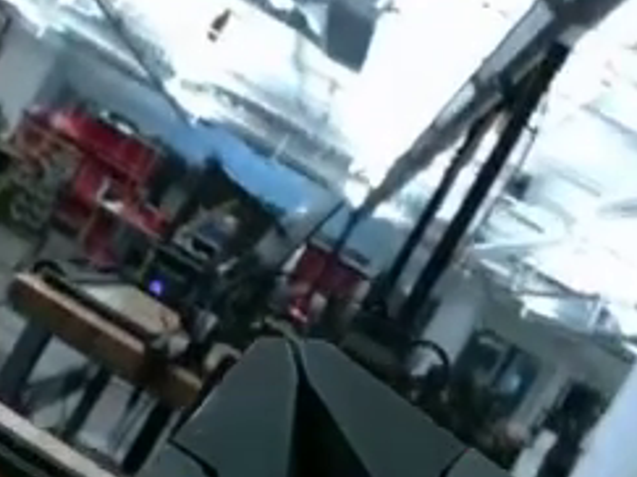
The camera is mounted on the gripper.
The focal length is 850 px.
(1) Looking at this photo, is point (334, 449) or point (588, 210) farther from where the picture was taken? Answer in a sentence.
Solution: That would be point (588, 210).
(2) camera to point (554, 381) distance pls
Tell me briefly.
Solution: About 4.73 meters.
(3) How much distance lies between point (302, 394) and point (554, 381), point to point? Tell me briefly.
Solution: Roughly 4.86 meters in a straight line.
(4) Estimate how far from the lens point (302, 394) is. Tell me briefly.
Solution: About 0.09 meters from the camera.
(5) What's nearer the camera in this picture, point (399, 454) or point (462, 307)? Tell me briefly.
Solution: Should be point (399, 454).
